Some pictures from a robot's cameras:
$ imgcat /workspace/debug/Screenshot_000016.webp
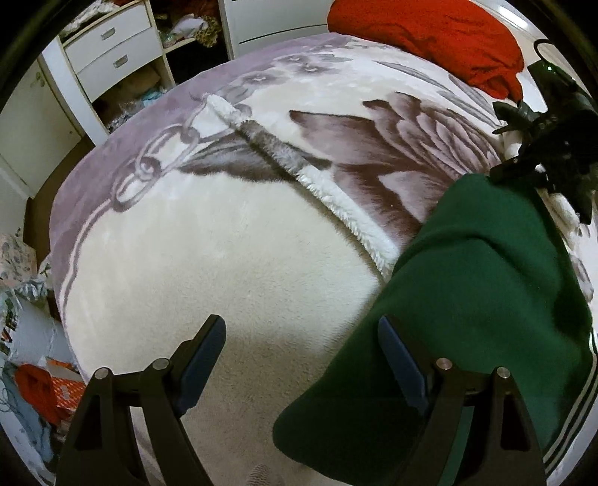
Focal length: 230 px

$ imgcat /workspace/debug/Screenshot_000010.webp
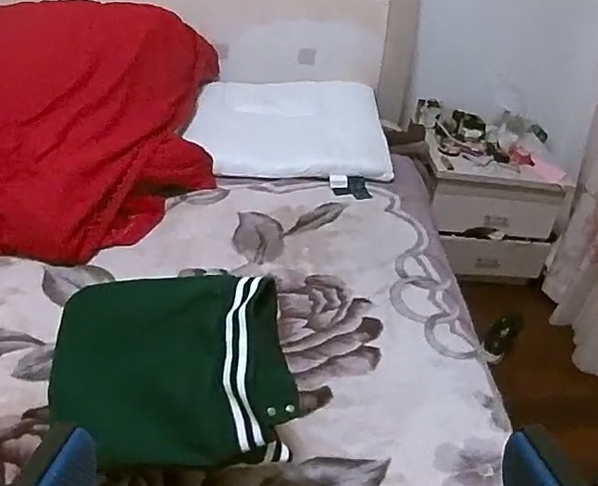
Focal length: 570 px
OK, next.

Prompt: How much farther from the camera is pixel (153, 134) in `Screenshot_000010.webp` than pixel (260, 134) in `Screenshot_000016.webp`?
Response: 97 cm

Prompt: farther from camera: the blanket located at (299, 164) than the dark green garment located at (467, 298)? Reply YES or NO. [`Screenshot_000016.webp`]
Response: YES

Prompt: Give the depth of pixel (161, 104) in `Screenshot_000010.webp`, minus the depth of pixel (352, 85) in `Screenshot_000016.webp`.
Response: 92 cm

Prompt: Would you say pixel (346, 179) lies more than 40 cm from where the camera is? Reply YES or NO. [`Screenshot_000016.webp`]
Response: NO

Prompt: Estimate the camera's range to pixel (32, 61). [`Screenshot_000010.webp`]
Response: 113 cm

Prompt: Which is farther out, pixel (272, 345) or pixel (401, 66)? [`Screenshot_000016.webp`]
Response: pixel (401, 66)

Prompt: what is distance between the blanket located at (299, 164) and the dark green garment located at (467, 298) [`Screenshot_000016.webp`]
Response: 20 cm

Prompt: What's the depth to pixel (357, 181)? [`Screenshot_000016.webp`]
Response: 23 cm

